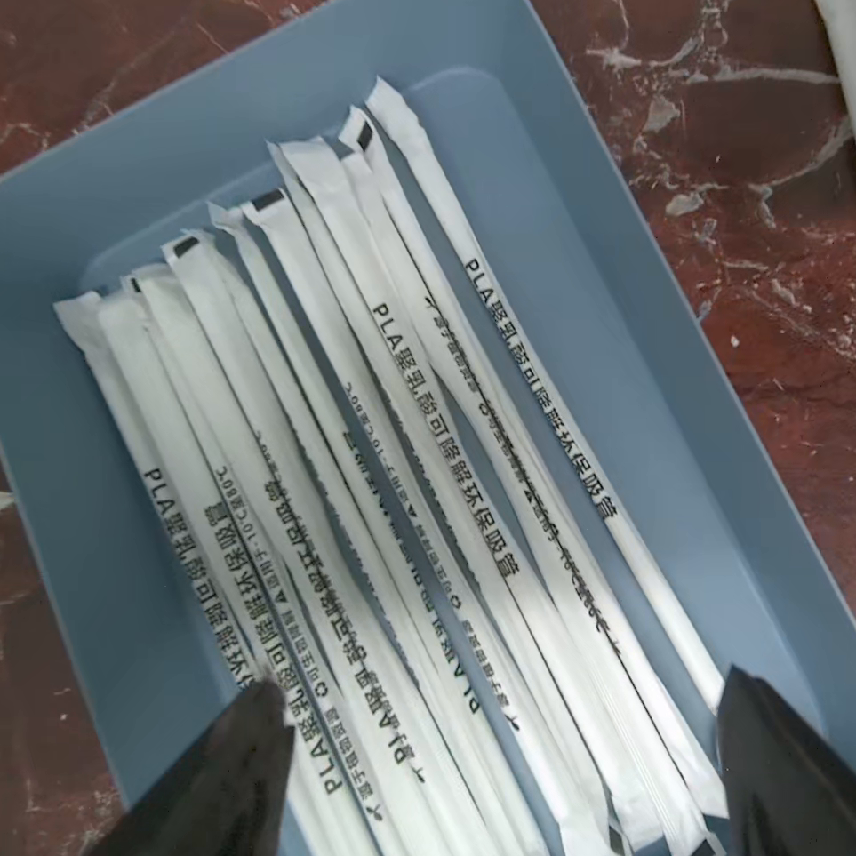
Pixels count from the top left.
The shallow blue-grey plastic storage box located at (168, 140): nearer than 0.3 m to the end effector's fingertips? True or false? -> true
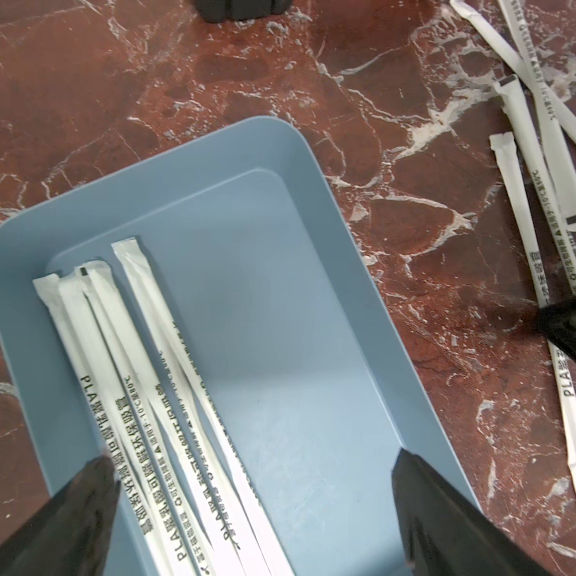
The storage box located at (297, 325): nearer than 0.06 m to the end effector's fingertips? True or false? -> false
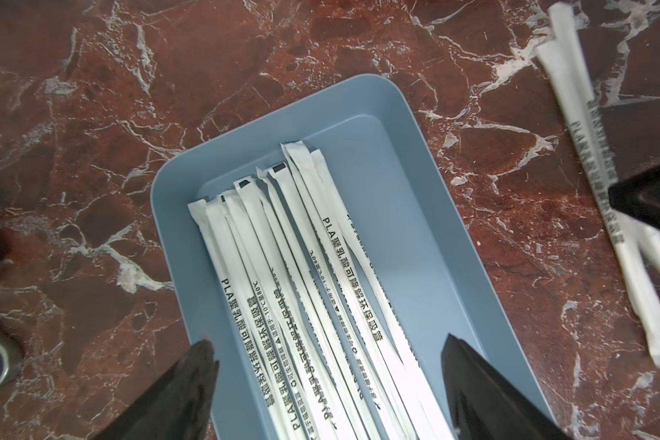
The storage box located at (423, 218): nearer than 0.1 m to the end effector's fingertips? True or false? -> false
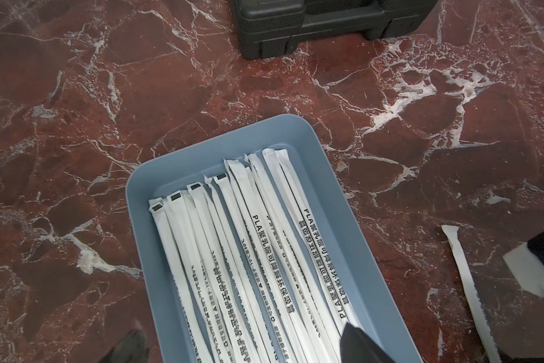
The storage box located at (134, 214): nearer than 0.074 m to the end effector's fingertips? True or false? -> false
